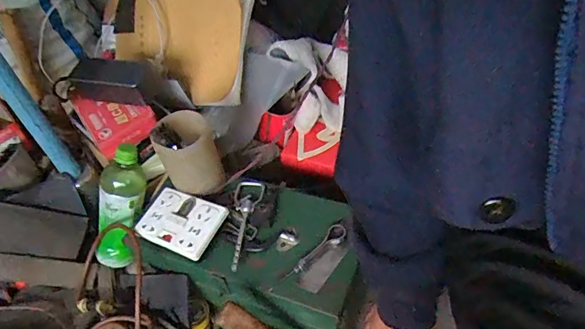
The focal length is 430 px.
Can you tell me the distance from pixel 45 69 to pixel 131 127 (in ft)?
0.818

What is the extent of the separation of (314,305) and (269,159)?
0.320 metres

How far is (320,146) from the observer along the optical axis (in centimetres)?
76.5

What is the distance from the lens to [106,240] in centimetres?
66.0

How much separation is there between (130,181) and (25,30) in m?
0.311

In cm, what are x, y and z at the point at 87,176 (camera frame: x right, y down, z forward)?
(-35.6, 2.0, 74.7)

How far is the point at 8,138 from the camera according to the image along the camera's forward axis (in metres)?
0.741

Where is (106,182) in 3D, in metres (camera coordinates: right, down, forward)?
(-0.270, 0.026, 0.624)

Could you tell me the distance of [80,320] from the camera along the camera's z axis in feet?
2.093

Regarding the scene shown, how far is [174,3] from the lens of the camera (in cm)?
73.0

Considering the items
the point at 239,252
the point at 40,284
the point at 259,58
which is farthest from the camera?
the point at 259,58

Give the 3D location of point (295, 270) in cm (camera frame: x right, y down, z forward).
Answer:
(0.3, 13.5, 54.9)

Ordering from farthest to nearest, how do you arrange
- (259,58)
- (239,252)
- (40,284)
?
(259,58) → (40,284) → (239,252)

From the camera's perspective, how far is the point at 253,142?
75.9 cm

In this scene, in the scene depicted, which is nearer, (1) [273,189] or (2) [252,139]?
(1) [273,189]

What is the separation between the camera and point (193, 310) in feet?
2.119

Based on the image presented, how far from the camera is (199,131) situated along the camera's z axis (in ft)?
2.081

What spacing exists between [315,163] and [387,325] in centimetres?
30.6

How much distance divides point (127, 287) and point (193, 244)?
161mm

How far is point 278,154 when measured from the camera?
2.550 feet

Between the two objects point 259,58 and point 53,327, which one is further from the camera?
point 259,58

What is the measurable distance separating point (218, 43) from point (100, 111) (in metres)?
0.226

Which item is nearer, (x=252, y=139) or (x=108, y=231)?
(x=108, y=231)
